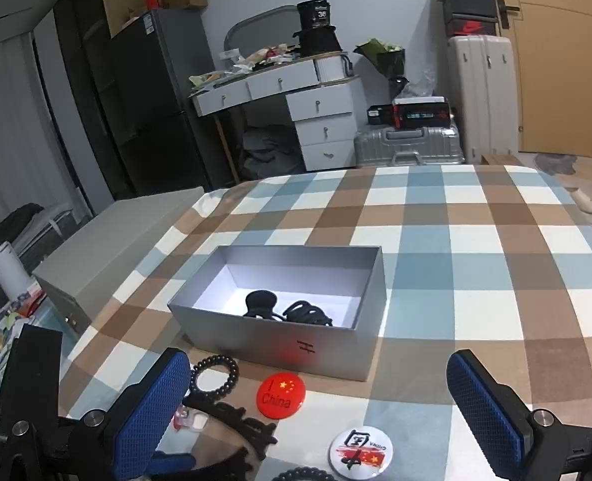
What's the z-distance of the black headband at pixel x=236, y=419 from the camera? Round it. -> 0.21 m.
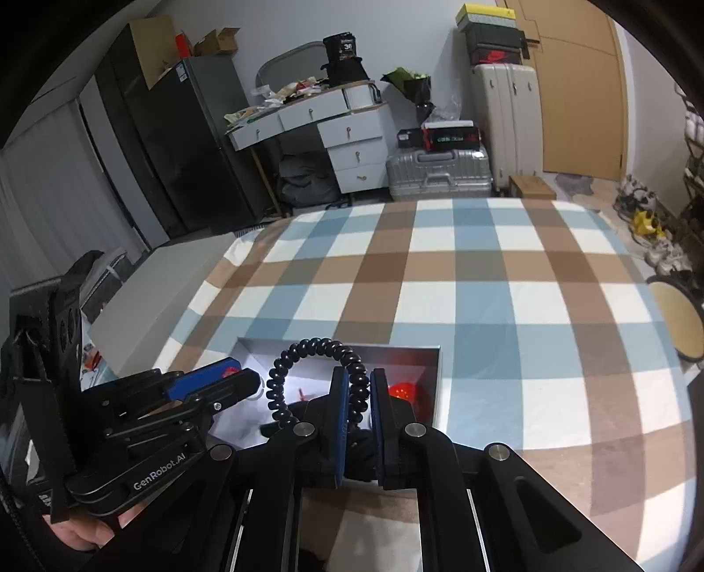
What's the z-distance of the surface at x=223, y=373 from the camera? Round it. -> 0.17 m.
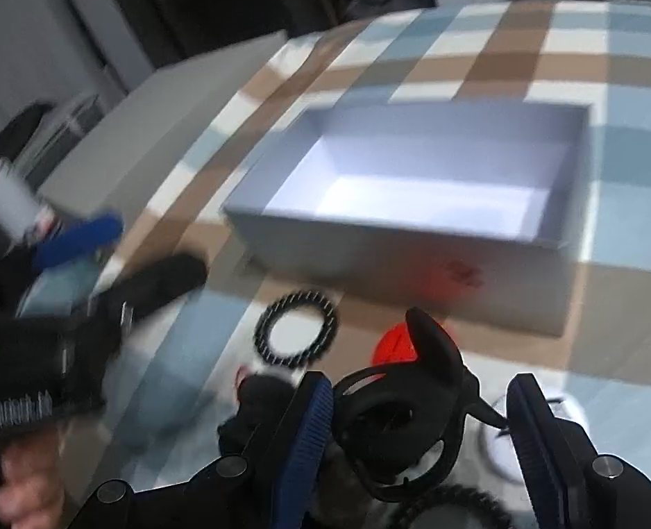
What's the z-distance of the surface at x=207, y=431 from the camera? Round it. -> 0.23 m.
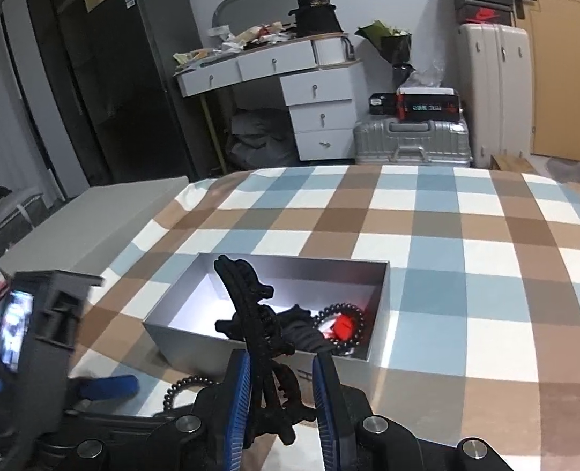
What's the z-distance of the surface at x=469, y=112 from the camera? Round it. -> 1.27 m.
